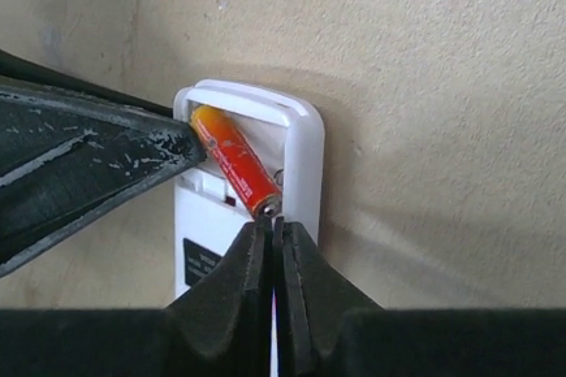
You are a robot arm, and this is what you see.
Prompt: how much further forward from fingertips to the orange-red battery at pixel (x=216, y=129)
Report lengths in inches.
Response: 1.3 inches

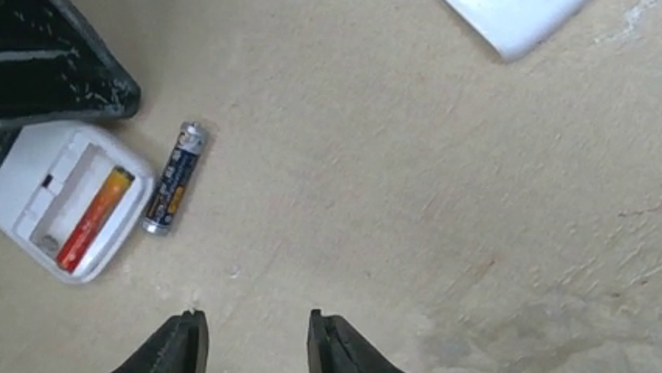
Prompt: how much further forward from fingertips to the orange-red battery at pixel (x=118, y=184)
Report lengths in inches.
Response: 3.6 inches

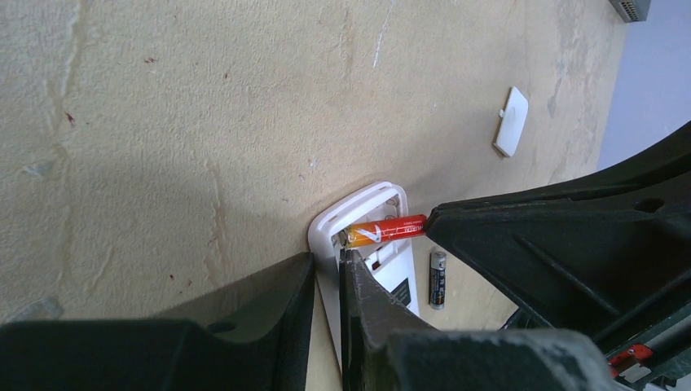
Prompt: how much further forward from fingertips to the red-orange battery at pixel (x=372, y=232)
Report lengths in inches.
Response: 0.5 inches

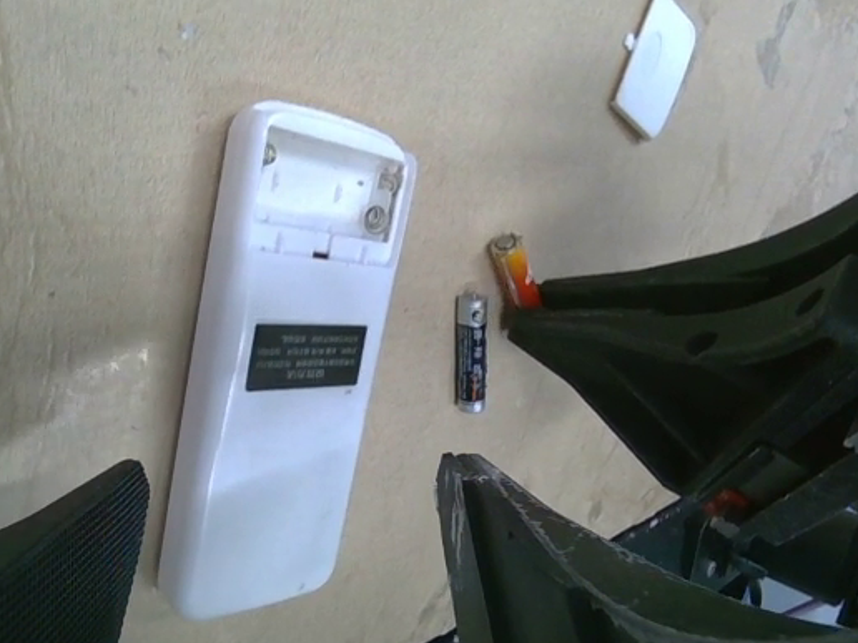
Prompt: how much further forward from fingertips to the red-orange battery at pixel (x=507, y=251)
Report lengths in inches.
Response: 4.2 inches

